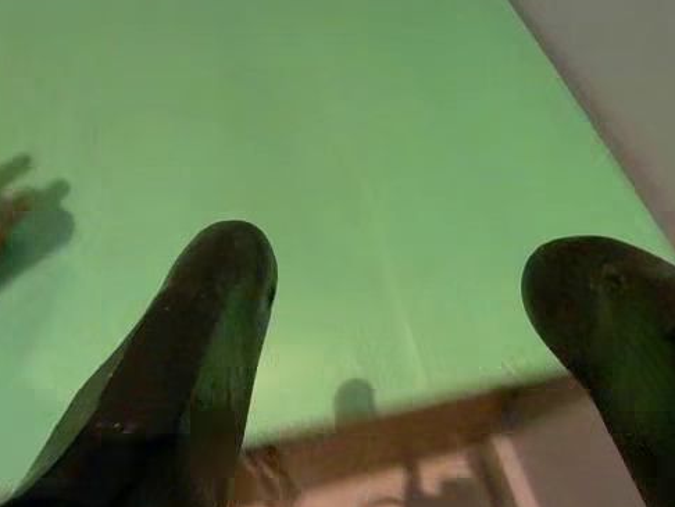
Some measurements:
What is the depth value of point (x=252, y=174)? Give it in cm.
Close to 29.8cm.
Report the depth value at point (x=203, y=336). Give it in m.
Depth: 0.067m.
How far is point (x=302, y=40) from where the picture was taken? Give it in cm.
Roughly 36.6cm.
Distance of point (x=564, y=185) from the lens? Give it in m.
Looks like 0.283m.
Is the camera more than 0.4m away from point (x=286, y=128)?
No
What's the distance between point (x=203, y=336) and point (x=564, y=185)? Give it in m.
roughly 0.258m
